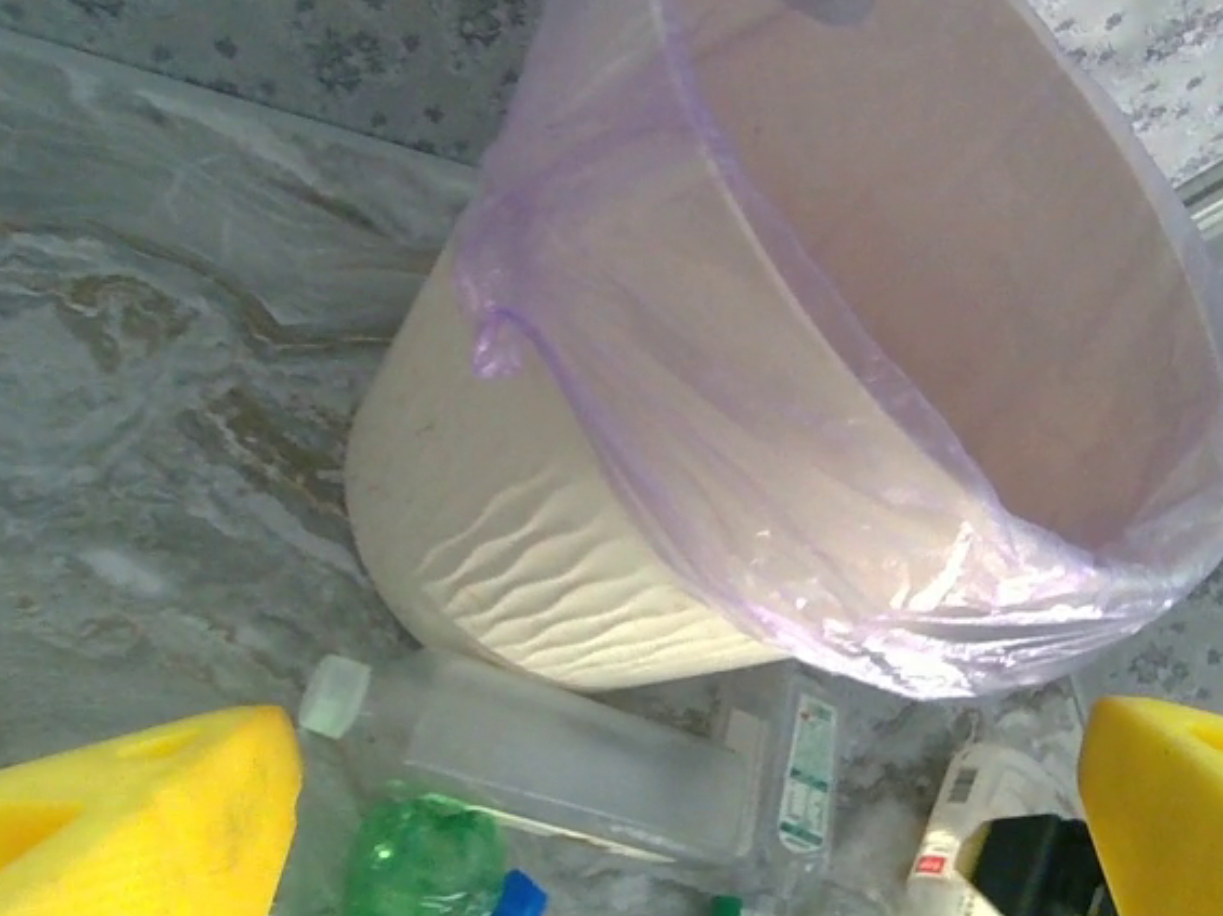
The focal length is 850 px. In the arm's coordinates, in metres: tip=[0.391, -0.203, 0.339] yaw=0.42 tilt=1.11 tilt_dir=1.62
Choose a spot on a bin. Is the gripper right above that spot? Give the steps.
Bin: at (882, 299)
Spot straight below the gripper: (184, 876)
Error right in the image ≈ 0.214 m
Error up in the image ≈ 0.254 m
Image right, in the arm's axes = (cos(yaw), sin(yaw)) = (cos(0.42), sin(0.42)) = (0.913, 0.408)
Image up, in the arm's axes = (-sin(yaw), cos(yaw)) = (-0.408, 0.913)
Move = error right * image right + error up * image up = 0.214 * (0.913, 0.408) + 0.254 * (-0.408, 0.913) = (0.092, 0.319) m
New position = tip + move = (0.391, -0.203) + (0.092, 0.319) = (0.483, 0.116) m
Length of the move = sqrt(0.092^2 + 0.319^2) = 0.332 m
Lined up (within 0.02 m)? 0.332 >= 0.02, so no
